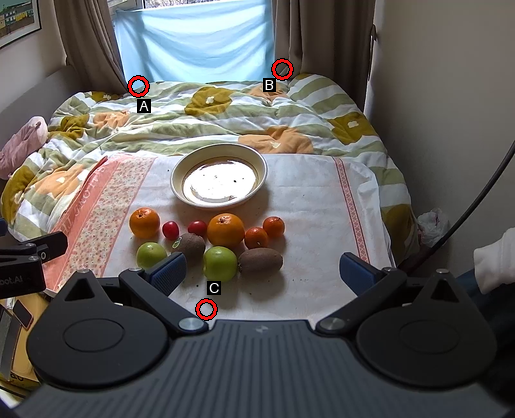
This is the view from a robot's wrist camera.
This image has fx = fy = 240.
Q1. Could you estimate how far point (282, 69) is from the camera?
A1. 136.1 centimetres.

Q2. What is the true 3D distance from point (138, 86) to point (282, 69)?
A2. 111.1 centimetres.

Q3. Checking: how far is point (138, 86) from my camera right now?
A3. 156.7 centimetres.

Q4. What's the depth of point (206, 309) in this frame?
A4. 31.9 centimetres.

